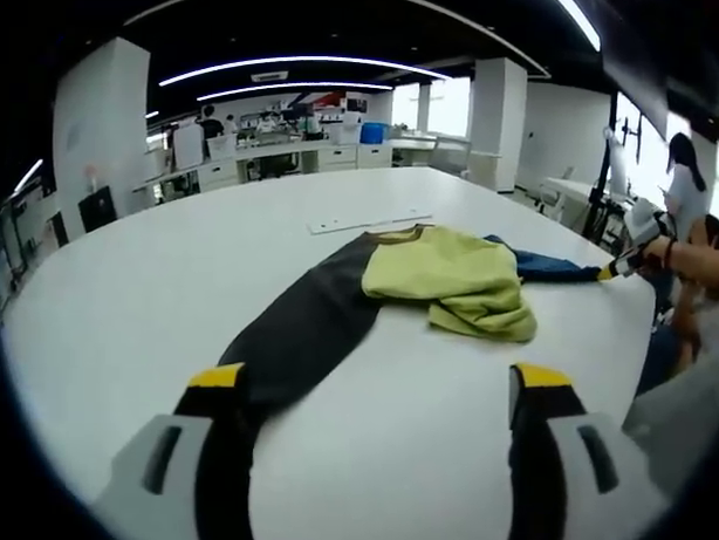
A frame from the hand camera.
Query: What is the depth value of the spot at (x=540, y=93)? Reply in plain English.
Result: The spot at (x=540, y=93) has a depth from the camera of 2988 mm.
Query: Camera-to-spot at (x=495, y=322) range? Reply in plain English.
Result: The spot at (x=495, y=322) sits 250 mm from the camera.
Query: In terms of depth, which comes first from the camera: the spot at (x=205, y=299) or the spot at (x=350, y=117)? Reply in plain English.
Result: Comparing the spot at (x=205, y=299) and the spot at (x=350, y=117), the smaller distance from the camera belongs to the spot at (x=205, y=299).
Query: What's the camera's distance to the spot at (x=409, y=457)? Reply in plain English.
Result: The depth of the spot at (x=409, y=457) is 156 mm.
Query: Give me the depth of the spot at (x=327, y=455). Reply in plain English.
Result: Along the camera's viewing axis, the spot at (x=327, y=455) is 160 mm out.
Query: Where along the depth axis is the spot at (x=525, y=315), counting from the camera? Reply in plain English.
Result: The camera is separated from the spot at (x=525, y=315) by 245 mm.
Query: For the log: distance between the spot at (x=495, y=322) and the spot at (x=350, y=117)? Reply in plain English.
Result: The Euclidean distance from the spot at (x=495, y=322) to the spot at (x=350, y=117) measures 2614 mm.
